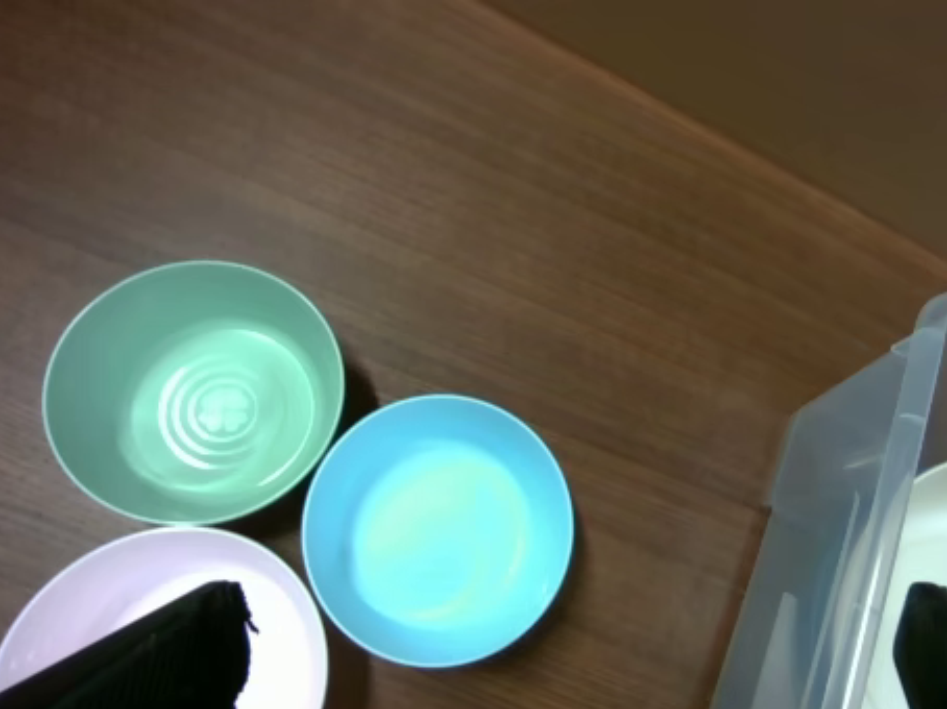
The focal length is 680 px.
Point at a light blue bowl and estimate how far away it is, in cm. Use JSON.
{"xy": [439, 522], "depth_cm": 34.7}
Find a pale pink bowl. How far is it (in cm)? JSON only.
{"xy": [161, 561], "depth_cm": 29.0}
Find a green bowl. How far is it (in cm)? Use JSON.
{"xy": [192, 386], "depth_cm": 33.7}
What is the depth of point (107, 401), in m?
0.314
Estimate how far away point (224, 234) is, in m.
0.367
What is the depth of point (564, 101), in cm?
44.7
